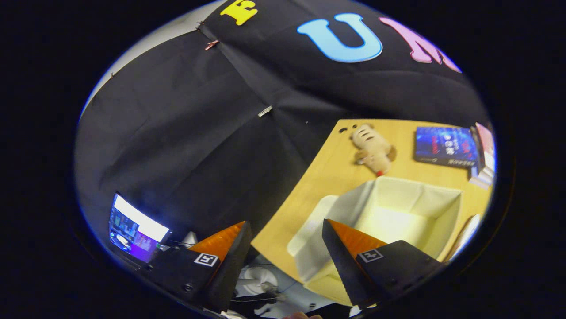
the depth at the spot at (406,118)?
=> Depth: 49.2 centimetres.
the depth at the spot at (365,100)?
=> Depth: 58.1 centimetres.
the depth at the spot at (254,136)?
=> Depth: 87.8 centimetres.
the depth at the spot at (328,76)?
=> Depth: 57.9 centimetres.
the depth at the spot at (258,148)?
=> Depth: 90.4 centimetres.
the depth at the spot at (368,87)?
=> Depth: 50.4 centimetres.
